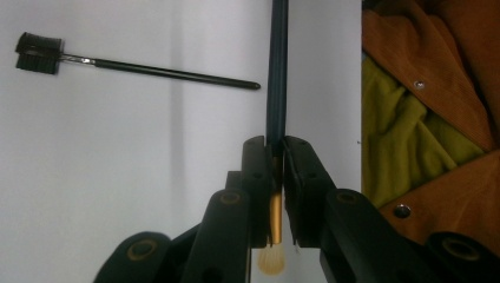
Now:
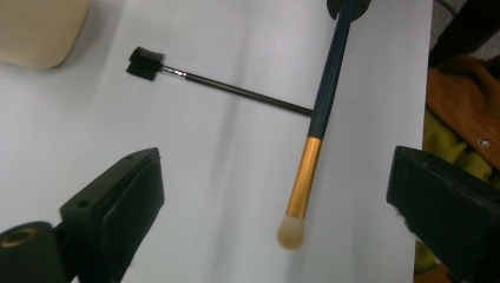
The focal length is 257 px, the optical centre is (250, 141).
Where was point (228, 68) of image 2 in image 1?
[145, 46]
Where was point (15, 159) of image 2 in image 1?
out of view
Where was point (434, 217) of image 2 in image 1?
on the gripper
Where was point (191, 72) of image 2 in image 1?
[102, 58]
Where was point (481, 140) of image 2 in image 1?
[417, 83]
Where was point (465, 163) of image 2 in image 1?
[404, 107]
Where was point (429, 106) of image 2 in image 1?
[370, 54]
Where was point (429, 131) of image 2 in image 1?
[371, 80]
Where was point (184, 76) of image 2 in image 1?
[94, 63]
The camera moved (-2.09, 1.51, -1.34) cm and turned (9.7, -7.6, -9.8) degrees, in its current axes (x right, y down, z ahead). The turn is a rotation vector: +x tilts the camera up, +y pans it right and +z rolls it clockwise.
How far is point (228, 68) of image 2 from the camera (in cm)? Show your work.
In image 1: (145, 46)
Lens distortion: small
Corrected for the turn = (145, 46) rotated by (-9.7, 7.6, 9.8) degrees = (199, 83)
Shift in x = 199 - 228 = -29 px
Pixels from centre = 199 - 250 = -51 px
Depth = (focal length * move right - pixels from centre * move ahead) / shift = (257 * (-2.09) - (-51) * (-1.34)) / (-29) = (-537.13 - 68.34) / (-29) = -605.47 / (-29) = 20.9 cm
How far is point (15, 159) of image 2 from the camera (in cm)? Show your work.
In image 1: out of view, so can't triangulate
Depth by eye ~ 18.6 cm
